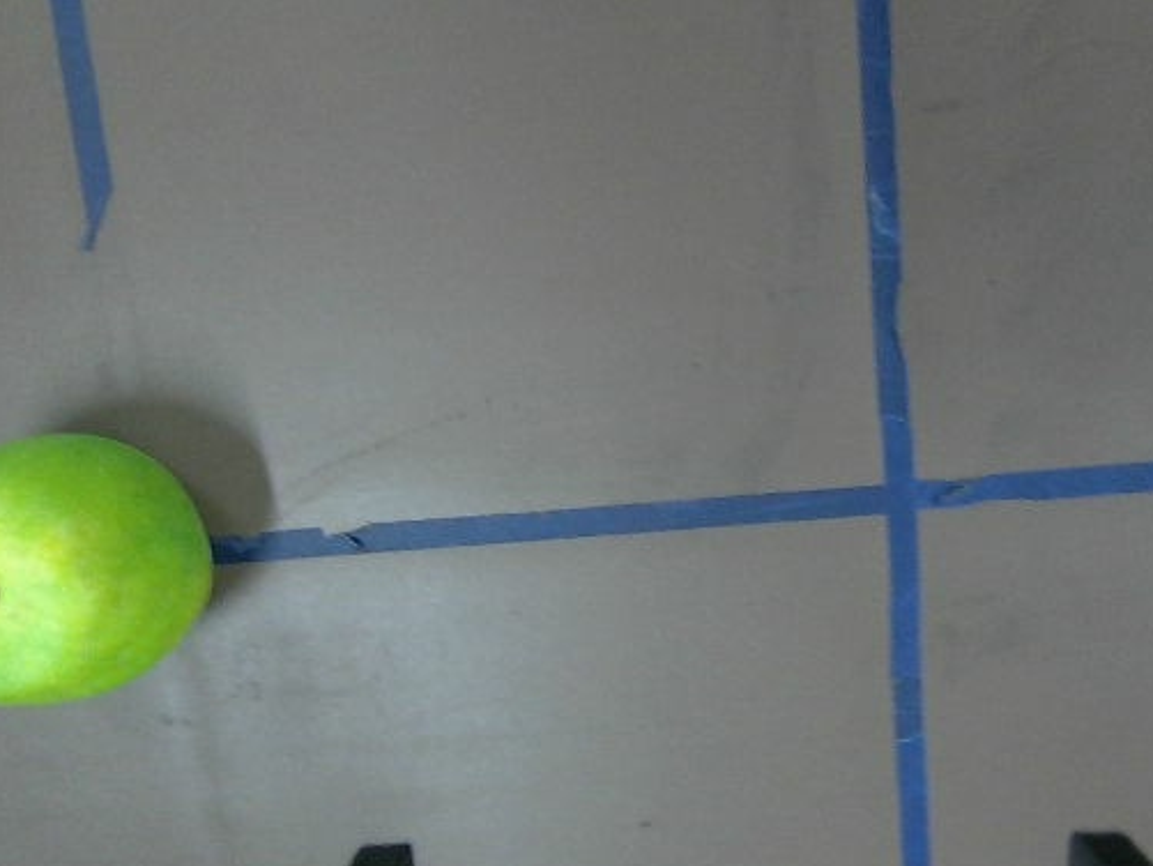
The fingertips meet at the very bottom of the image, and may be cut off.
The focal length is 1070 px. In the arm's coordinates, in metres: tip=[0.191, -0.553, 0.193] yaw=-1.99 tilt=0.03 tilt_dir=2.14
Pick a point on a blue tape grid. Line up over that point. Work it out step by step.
Blue tape grid: at (894, 500)
Where the gripper would land: (703, 572)
Error right in the image ≈ 0.062 m
Error up in the image ≈ 0.022 m
Image right, in the arm's axes = (cos(yaw), sin(yaw)) = (cos(-1.99), sin(-1.99)) = (-0.407, -0.913)
Image up, in the arm's axes = (-sin(yaw), cos(yaw)) = (0.913, -0.407)
Move = error right × image right + error up × image up = 0.062 × (-0.407, -0.913) + 0.022 × (0.913, -0.407) = (-0.005, -0.066) m
Goal = tip + move = (0.191, -0.553) + (-0.005, -0.066) = (0.186, -0.619) m
Distance to move = √((-0.005)² + (-0.066)²) = 0.066 m
Already lined up (within 0.02 m)? 0.066 ≥ 0.02, so no
